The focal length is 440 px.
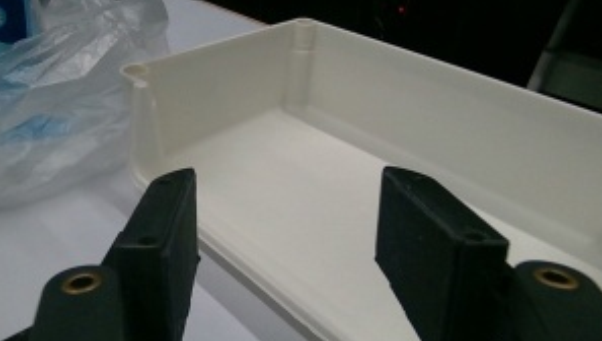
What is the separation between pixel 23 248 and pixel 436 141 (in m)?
0.294

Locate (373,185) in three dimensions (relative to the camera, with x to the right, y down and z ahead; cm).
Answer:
(5.3, 1.1, 33.9)

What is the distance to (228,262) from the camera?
25.8cm

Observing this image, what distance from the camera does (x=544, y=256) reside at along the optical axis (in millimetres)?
303

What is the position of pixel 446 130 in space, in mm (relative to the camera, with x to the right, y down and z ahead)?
(107, -30, 343)

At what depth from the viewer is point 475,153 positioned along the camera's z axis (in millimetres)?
335

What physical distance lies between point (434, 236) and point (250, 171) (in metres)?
0.260

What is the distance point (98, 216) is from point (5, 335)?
9.2cm

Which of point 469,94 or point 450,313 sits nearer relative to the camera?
point 450,313

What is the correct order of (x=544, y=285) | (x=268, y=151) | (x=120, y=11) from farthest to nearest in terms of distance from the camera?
(x=268, y=151), (x=120, y=11), (x=544, y=285)

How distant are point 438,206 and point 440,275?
13 mm

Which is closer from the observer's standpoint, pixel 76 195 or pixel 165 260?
pixel 165 260

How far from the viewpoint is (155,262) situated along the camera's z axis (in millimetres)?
68

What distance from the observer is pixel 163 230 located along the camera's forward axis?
72 mm

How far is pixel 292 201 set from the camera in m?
0.311

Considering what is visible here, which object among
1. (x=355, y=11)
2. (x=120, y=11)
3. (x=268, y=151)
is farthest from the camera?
(x=355, y=11)

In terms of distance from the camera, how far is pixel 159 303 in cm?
6.9

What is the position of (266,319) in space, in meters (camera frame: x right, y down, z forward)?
(-0.019, 0.079, 0.234)

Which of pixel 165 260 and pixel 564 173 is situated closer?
pixel 165 260

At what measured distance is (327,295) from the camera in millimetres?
251

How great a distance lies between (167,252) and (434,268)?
0.152ft

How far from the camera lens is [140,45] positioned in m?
0.267

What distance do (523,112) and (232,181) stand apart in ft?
0.666
